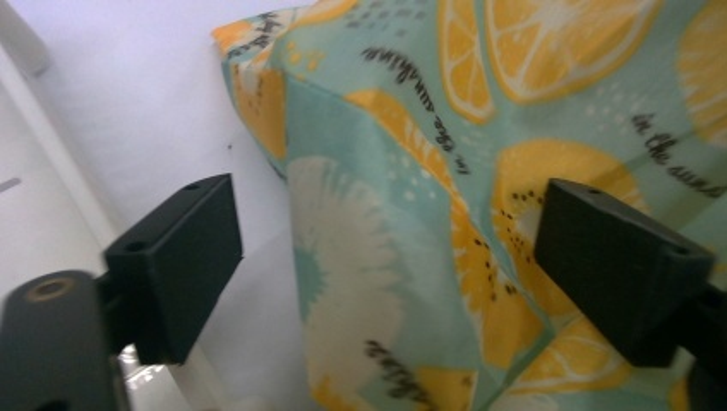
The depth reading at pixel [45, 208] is 5.0 inches.
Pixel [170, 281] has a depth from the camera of 2.7 inches.
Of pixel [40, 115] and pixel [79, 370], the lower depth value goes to pixel [79, 370].
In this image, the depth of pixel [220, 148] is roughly 5.7 inches.
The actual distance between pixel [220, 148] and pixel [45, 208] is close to 2.4 inches.
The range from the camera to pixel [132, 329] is 2.6 inches.
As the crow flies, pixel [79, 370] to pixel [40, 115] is 3.5 inches.
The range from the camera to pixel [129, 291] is 2.5 inches.
